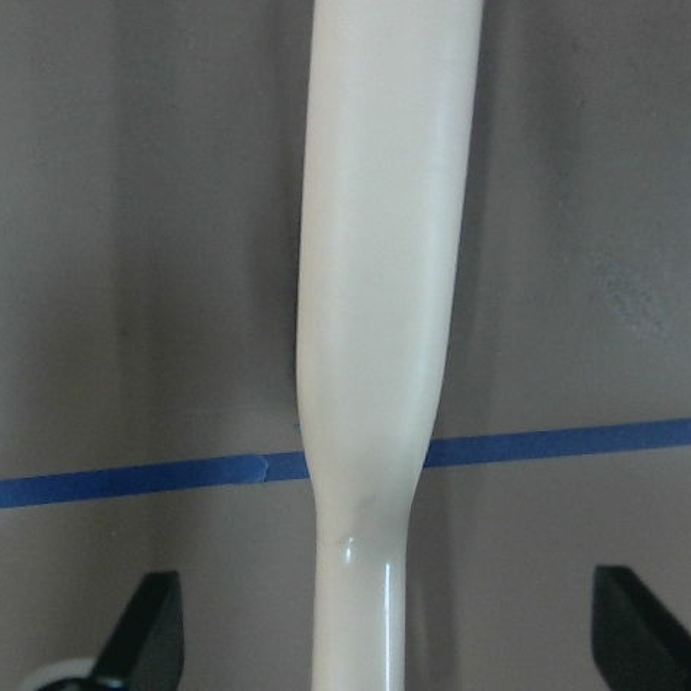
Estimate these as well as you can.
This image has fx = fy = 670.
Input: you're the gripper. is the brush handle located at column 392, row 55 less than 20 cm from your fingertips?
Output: yes
